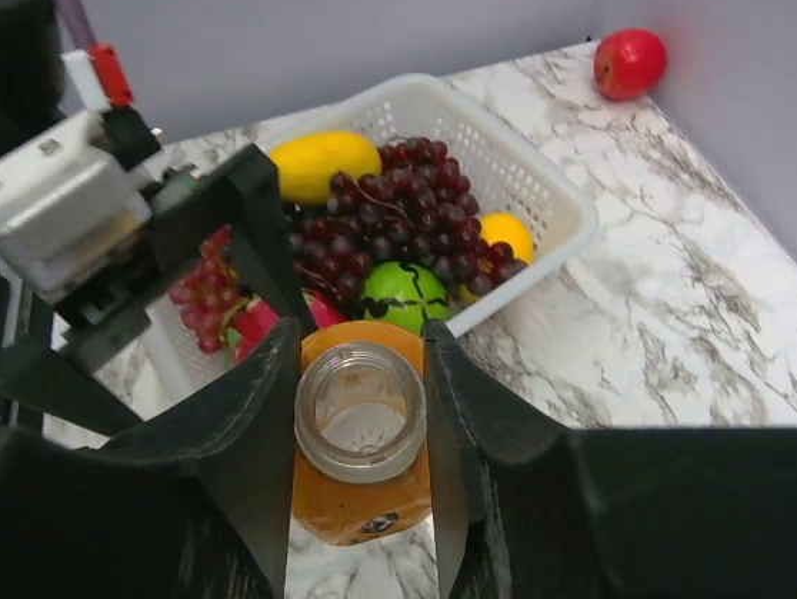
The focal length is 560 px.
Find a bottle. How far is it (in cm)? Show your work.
Position in the image: (360, 483)
Edge pixels: (362, 322), (362, 542)
Span in the image = 542 − 322 = 220 px
Actual span ≈ 5.8 cm
Distance from the camera = focal length × actual span / span in the image = 560 × 5.8 / 220 = 14.8 cm
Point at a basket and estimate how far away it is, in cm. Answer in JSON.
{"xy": [516, 180], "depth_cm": 50.4}
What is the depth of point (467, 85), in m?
0.712
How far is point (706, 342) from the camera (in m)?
0.485
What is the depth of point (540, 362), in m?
0.488
